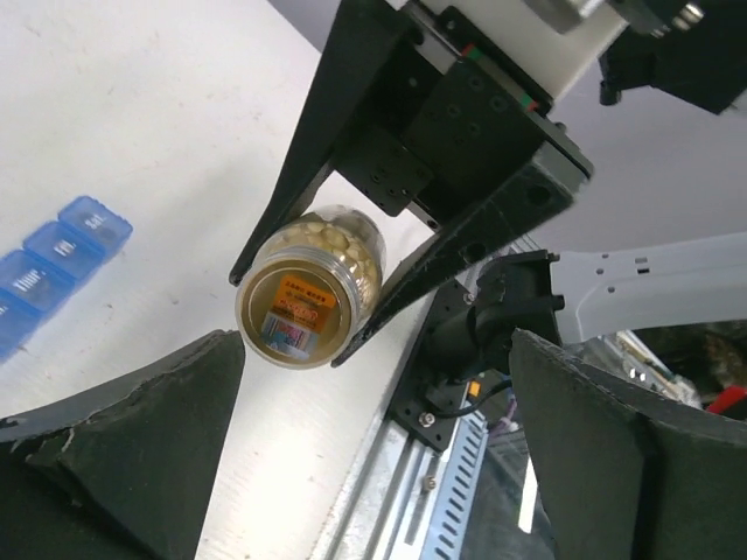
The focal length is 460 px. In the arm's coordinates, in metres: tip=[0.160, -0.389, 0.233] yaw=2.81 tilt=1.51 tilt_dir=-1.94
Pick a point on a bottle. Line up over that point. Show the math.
Bottle: at (309, 291)
Going straight down, the gripper lands at: (185, 468)
Offset right in the picture ≈ -0.024 m, after correcting for the viewing angle (in raw pixels, the point is right of the landing spot)
Offset up in the picture ≈ 0.010 m
Picture right, in the arm's axes = (cos(yaw), sin(yaw)) = (cos(2.81), sin(2.81)) = (-0.946, 0.326)
Picture up, in the arm's axes = (-sin(yaw), cos(yaw)) = (-0.326, -0.946)
Move = offset right · picture right + offset up · picture up = -0.024 · (-0.946, 0.326) + 0.010 · (-0.326, -0.946) = (0.019, -0.017) m
Goal = tip + move = (0.160, -0.389) + (0.019, -0.017) = (0.179, -0.406) m
Distance to move = √(0.019² + (-0.017)²) = 0.025 m
Lined up before the move (within 0.02 m)? 0.025 ≥ 0.02, so no
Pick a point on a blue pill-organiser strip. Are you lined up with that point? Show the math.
Blue pill-organiser strip: at (63, 253)
Going straight down, the gripper lands at: (185, 468)
Offset right in the picture ≈ -0.112 m
Offset up in the picture ≈ 0.106 m
Picture right, in the arm's axes = (cos(yaw), sin(yaw)) = (cos(2.81), sin(2.81)) = (-0.946, 0.326)
Picture up, in the arm's axes = (-sin(yaw), cos(yaw)) = (-0.326, -0.946)
Move = offset right · picture right + offset up · picture up = -0.112 · (-0.946, 0.326) + 0.106 · (-0.326, -0.946) = (0.071, -0.137) m
Goal = tip + move = (0.160, -0.389) + (0.071, -0.137) = (0.231, -0.526) m
Distance to move = √(0.071² + (-0.137)²) = 0.154 m
Lined up (within 0.02 m)? 0.154 ≥ 0.02, so no
